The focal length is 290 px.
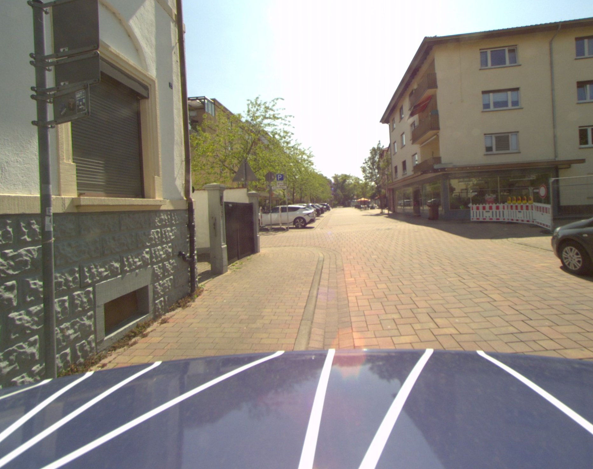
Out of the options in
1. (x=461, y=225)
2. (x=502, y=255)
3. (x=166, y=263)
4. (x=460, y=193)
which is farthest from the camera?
(x=460, y=193)

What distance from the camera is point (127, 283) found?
3.69 m

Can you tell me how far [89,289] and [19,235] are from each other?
86cm

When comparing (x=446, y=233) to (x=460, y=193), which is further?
(x=460, y=193)

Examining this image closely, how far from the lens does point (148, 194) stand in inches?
161

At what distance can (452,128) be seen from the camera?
17408 millimetres

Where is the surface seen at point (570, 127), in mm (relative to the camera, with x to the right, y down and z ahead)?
(17286, -6669, 15556)

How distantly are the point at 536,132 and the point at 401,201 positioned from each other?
588 inches

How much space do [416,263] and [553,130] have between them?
17.4m

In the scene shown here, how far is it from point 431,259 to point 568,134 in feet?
57.0

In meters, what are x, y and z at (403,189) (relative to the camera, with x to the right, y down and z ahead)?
(11.60, -4.83, 29.53)

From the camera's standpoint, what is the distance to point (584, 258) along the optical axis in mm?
4449

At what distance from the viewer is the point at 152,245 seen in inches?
164

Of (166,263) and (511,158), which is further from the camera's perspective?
(511,158)

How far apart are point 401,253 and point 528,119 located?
1605cm

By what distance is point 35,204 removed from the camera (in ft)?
8.85

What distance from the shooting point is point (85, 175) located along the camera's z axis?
3295mm

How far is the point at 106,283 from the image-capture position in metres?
3.40

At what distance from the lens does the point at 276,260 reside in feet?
28.5

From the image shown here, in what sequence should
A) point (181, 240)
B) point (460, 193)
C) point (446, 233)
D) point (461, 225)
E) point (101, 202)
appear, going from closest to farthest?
point (101, 202)
point (181, 240)
point (446, 233)
point (461, 225)
point (460, 193)

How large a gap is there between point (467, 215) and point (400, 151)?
13.9m

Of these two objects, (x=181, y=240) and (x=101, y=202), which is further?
(x=181, y=240)

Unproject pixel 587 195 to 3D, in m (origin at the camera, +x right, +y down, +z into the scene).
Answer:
(18.31, -2.33, 15.82)
